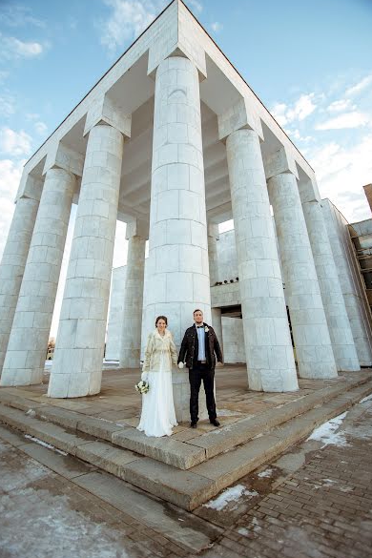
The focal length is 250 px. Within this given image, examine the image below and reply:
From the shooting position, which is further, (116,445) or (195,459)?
(116,445)

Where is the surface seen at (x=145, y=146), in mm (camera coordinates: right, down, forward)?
(-2507, -8200, 15684)

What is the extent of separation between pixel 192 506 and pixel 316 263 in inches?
594

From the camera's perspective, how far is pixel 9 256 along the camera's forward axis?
14290 millimetres

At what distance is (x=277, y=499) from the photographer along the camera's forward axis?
2968 millimetres

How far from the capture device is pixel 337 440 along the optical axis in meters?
4.85

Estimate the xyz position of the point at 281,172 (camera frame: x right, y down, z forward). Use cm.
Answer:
(514, -573, 1364)

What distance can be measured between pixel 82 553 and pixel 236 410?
4.26m

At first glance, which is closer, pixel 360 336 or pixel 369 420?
pixel 369 420

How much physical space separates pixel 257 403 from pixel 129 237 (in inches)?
759

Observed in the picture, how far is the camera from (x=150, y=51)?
9.22 meters

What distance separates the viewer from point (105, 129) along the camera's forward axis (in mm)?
10731

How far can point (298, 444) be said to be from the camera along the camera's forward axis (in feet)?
15.4

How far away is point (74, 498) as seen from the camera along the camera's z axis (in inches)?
120

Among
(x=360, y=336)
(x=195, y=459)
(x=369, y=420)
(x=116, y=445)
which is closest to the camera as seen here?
(x=195, y=459)

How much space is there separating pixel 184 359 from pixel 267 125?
1300cm

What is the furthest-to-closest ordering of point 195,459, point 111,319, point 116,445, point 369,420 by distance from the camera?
1. point 111,319
2. point 369,420
3. point 116,445
4. point 195,459

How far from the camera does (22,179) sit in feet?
54.3

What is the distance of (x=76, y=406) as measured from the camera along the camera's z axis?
6.61 m

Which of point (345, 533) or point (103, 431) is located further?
point (103, 431)

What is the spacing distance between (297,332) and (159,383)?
30.6ft

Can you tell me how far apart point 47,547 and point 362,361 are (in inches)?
787

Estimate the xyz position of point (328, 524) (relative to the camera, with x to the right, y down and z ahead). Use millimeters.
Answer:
(1406, 2417, 2532)
